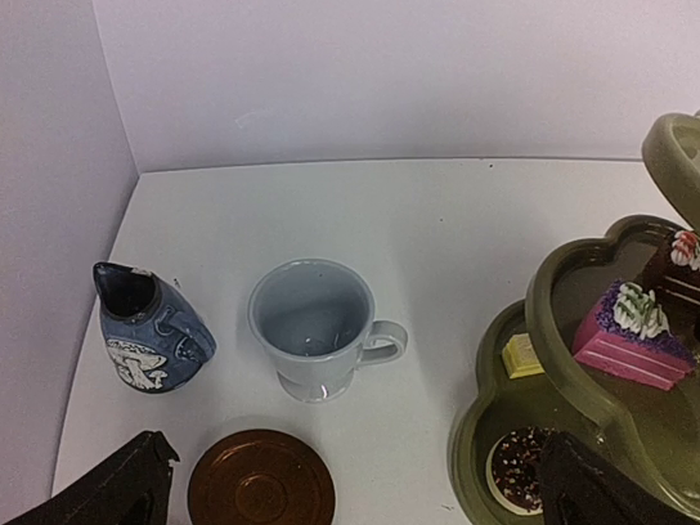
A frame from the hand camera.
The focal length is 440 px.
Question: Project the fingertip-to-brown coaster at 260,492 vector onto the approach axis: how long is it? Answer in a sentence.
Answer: The remaining forward travel before the fingers are even with the brown coaster at 260,492 is 4.4 in.

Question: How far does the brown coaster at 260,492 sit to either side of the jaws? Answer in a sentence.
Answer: The lateral shift required before the jaws line up with the brown coaster at 260,492 is 2.8 in to the left.

